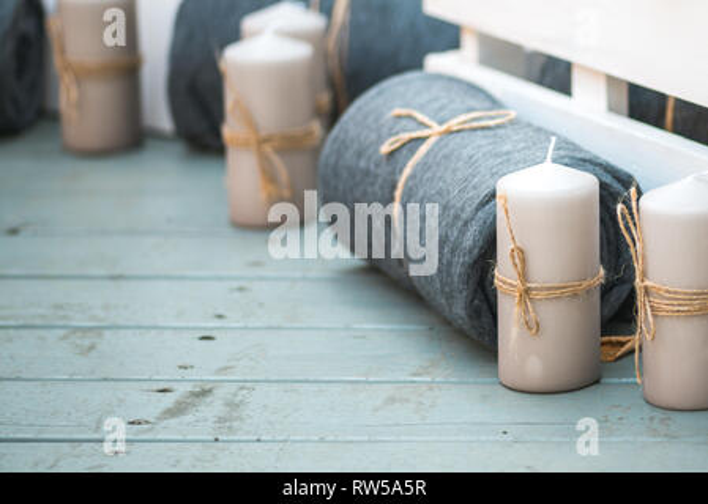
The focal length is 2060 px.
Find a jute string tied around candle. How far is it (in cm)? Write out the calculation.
Pixel: (529, 287)
Edge pixels: (505, 194), (540, 331)
Apparent size = sqrt((540 - 505)^2 + (331 - 194)^2) = 141 px
True size ≈ 8.7 cm
Distance from the camera = focal length * true size / apparent size = 2060 * 8.7 / 141 = 127.1 cm
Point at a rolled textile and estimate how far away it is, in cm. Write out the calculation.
Pixel: (458, 189)
Edge pixels: (341, 120), (628, 293)
Apparent size = sqrt((628 - 341)^2 + (293 - 120)^2) = 335 px
True size ≈ 22.5 cm
Distance from the camera = focal length * true size / apparent size = 2060 * 22.5 / 335 = 138.4 cm
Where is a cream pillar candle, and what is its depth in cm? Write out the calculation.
Pixel: (551, 259)
Edge pixels: (551, 161), (551, 391)
Apparent size = 391 - 161 = 230 px
True size ≈ 14.2 cm
Distance from the camera = focal length * true size / apparent size = 2060 * 14.2 / 230 = 127.2 cm
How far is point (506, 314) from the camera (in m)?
1.289
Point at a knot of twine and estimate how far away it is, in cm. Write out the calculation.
Pixel: (267, 144)
Edge pixels: (219, 62), (290, 194)
Apparent size = sqrt((290 - 219)^2 + (194 - 62)^2) = 150 px
True size ≈ 12.5 cm
Distance from the camera = focal length * true size / apparent size = 2060 * 12.5 / 150 = 171.7 cm
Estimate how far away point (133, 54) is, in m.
2.006
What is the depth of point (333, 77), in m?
1.894
